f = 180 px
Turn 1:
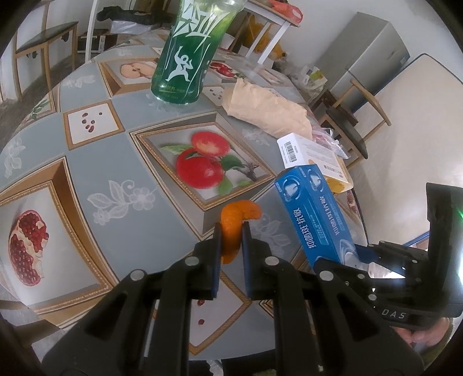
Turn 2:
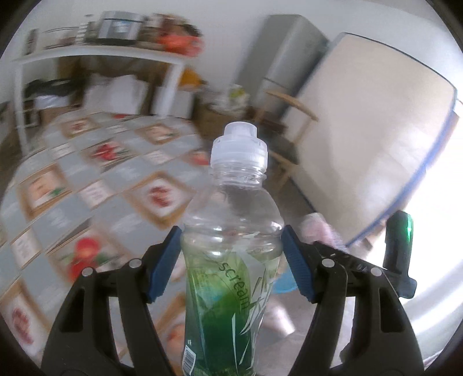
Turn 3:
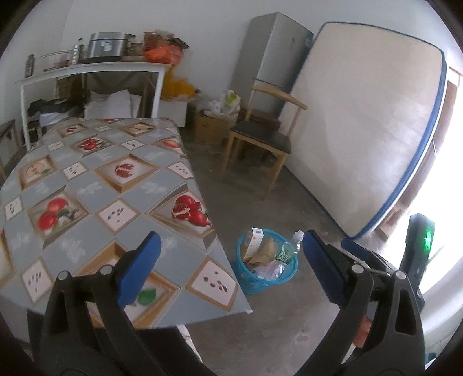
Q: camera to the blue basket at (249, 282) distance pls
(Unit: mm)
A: 579 millimeters
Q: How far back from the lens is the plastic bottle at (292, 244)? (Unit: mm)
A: 646 millimeters
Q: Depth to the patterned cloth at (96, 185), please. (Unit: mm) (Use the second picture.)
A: 300 millimeters
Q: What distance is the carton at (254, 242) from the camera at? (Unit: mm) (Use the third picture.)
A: 658 millimeters
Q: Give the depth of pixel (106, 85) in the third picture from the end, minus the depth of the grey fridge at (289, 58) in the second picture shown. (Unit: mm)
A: -1301 millimeters
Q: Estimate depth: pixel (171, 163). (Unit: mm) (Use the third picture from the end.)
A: 167 millimeters
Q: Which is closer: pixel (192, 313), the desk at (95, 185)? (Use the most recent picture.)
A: Pixel (192, 313)
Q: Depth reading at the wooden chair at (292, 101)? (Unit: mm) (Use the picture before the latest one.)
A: 1196 millimeters
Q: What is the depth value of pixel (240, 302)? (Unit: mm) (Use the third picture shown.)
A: 212 millimeters
